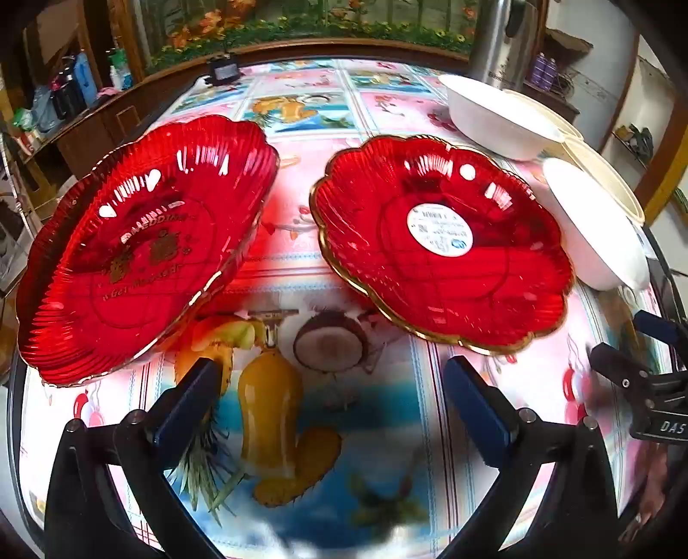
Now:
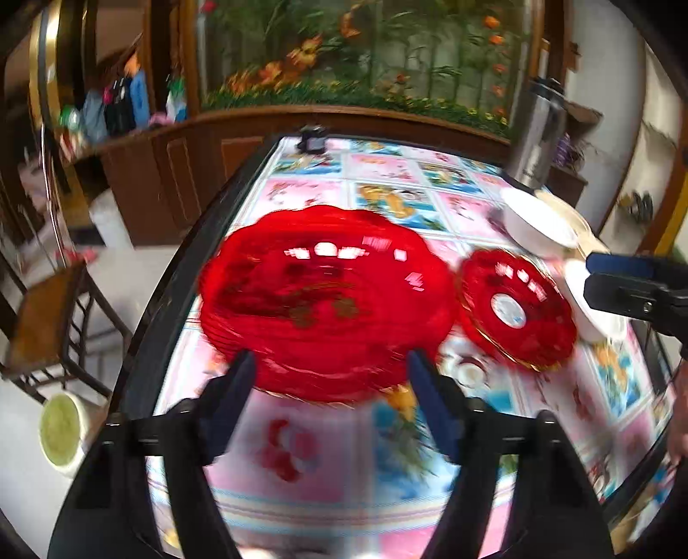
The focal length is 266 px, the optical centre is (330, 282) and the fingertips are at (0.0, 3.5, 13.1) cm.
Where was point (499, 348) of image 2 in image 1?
[376, 302]
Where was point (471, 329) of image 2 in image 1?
[330, 265]
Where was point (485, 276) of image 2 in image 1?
[398, 176]
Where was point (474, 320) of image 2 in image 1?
[332, 250]
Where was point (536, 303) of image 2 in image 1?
[497, 217]
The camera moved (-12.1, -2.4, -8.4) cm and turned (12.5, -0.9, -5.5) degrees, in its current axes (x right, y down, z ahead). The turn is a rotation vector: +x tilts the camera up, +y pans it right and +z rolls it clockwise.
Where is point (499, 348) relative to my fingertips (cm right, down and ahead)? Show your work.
Same point in image 1: (376, 302)
Lens distortion: too large to triangulate
Depth ≈ 19.0 cm
Right of the camera ≈ 14.5 cm
Down from the camera ≈ 5.7 cm
Offset = (right, down, depth) - fingertips = (14.5, 5.7, 19.0) - (0.0, 3.5, 13.1) = (14.5, 2.2, 5.9) cm
If I closed now, would that point be between the fingertips? no
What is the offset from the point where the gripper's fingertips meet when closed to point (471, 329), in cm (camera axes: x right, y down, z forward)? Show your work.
Same point in image 1: (330, 265)
Lens distortion: too large to triangulate
Depth ≈ 21.0 cm
Right of the camera ≈ 12.5 cm
Down from the camera ≈ 4.2 cm
Offset = (right, down, depth) - fingertips = (12.5, 4.2, 21.0) - (0.0, 3.5, 13.1) = (12.5, 0.7, 7.9) cm
If I closed now, would that point be between the fingertips? no
